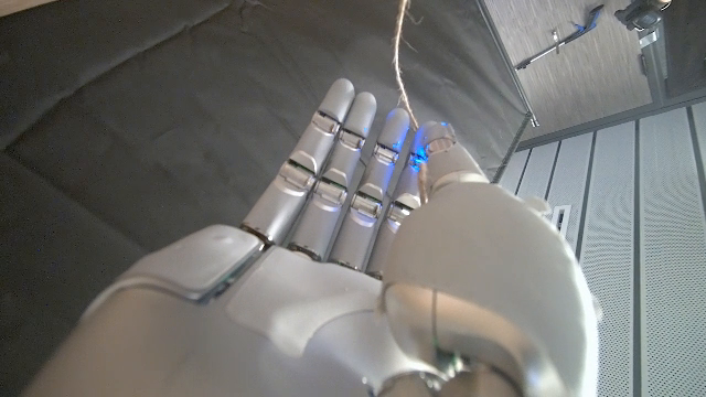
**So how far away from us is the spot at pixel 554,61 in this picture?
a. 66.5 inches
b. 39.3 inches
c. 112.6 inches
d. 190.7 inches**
a

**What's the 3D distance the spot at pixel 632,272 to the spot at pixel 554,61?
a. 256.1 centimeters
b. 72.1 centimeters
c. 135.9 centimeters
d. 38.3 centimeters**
c

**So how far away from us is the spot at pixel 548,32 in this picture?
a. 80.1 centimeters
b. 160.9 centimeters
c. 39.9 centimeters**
b

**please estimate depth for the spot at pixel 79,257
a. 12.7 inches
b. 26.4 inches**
a

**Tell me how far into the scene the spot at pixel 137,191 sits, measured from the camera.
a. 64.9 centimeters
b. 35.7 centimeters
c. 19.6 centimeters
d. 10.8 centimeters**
b

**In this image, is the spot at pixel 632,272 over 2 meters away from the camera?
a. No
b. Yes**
a

